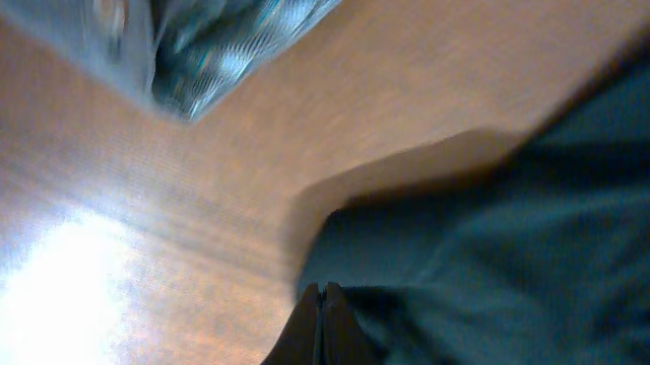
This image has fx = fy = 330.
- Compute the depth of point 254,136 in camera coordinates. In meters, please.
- It's 0.186 meters away.
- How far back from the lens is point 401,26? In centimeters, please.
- About 17.3 centimeters from the camera.
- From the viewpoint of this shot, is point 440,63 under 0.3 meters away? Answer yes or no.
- yes
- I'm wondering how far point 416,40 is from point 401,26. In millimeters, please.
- 11 millimeters
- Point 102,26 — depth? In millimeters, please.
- Somewhere near 125 millimeters.
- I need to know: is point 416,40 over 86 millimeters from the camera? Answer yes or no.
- yes
